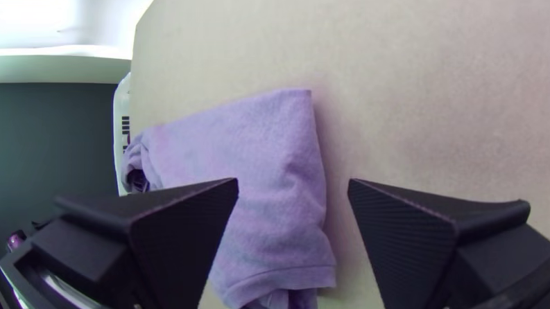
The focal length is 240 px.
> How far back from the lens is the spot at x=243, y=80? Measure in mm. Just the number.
208
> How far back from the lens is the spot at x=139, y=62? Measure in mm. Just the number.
474
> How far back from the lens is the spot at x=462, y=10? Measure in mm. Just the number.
80
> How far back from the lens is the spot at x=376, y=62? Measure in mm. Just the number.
124
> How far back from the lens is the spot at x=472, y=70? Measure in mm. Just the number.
85
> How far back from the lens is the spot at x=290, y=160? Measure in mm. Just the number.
135
